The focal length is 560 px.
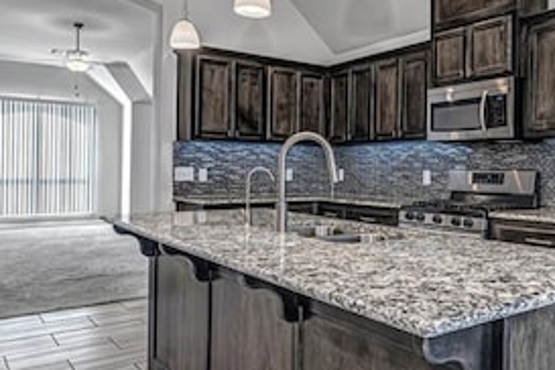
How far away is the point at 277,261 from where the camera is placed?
5.55 feet

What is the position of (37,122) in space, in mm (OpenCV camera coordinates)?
(-4612, -1237, 11577)

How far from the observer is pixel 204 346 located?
2.64 meters

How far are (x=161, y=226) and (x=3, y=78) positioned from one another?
9.35 meters

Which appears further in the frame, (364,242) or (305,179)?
(305,179)

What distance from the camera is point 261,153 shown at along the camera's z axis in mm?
5749

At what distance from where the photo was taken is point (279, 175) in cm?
247

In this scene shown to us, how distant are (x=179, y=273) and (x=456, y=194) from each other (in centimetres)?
273

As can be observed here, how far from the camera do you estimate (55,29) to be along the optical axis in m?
7.81

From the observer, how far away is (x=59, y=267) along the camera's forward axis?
701 centimetres

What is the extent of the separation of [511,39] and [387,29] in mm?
1703

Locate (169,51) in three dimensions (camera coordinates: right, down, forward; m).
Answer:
(-0.90, -1.16, 4.98)

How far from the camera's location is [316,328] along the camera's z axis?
1805 mm

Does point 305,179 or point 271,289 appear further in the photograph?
point 305,179

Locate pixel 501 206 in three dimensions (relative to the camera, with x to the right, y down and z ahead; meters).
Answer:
(1.67, 0.16, 3.97)

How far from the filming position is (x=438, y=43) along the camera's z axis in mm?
4420

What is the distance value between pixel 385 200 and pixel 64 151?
8364mm

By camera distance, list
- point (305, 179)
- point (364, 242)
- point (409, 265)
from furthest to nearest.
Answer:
point (305, 179) → point (364, 242) → point (409, 265)

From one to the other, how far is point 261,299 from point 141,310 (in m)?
3.11

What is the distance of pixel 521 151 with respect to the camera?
418 cm

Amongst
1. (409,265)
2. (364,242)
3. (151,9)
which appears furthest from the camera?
(151,9)

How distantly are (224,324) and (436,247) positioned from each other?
0.97m
